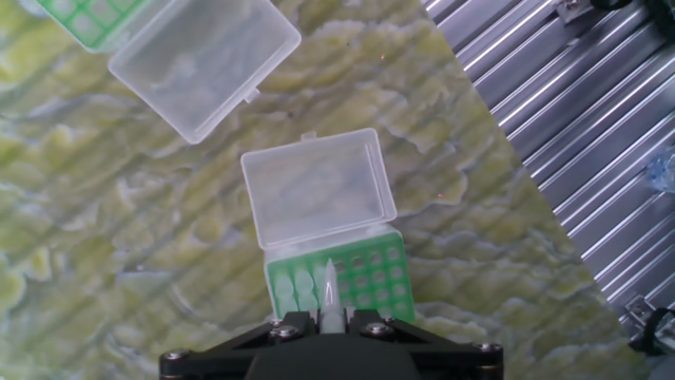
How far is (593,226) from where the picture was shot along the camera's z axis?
628 millimetres

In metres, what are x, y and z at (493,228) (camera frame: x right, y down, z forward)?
(0.190, 0.054, 0.595)

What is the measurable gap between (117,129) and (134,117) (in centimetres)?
2.0

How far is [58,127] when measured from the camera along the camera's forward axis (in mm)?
476

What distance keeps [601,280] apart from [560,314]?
0.239 feet

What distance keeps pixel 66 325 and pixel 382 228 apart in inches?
14.17

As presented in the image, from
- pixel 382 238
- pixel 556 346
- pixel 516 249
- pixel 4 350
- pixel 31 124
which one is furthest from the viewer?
pixel 556 346

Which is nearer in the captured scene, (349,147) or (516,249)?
(349,147)

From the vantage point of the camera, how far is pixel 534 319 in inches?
24.95

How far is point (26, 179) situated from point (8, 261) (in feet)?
0.289

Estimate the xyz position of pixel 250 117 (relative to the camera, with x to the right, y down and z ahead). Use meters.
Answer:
(-0.097, -0.073, 0.511)

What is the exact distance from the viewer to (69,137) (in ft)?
1.574

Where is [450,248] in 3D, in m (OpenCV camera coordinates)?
(0.136, 0.078, 0.589)

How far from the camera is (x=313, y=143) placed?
1.430 ft

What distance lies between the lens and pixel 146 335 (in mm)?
534

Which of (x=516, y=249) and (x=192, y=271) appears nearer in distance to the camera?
(x=192, y=271)

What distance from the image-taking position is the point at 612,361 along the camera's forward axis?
0.675 metres

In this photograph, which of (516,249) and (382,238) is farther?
(516,249)

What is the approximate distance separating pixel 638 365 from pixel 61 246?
76.9 centimetres

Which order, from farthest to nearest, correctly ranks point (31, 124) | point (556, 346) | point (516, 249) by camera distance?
point (556, 346), point (516, 249), point (31, 124)

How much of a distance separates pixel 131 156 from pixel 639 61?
610 mm

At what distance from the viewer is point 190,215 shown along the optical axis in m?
0.519

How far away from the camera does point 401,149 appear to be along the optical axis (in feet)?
1.810
